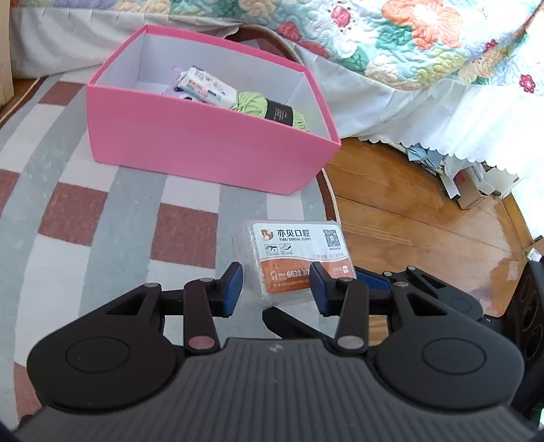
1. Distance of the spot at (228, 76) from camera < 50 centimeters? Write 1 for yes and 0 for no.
1
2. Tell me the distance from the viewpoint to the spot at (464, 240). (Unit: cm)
About 59.8 centimeters from the camera.
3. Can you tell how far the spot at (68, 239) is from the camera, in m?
Around 0.193 meters.
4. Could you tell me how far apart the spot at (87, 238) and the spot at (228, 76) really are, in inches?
Estimated: 13.1 inches.
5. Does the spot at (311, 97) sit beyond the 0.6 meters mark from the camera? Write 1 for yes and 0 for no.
0
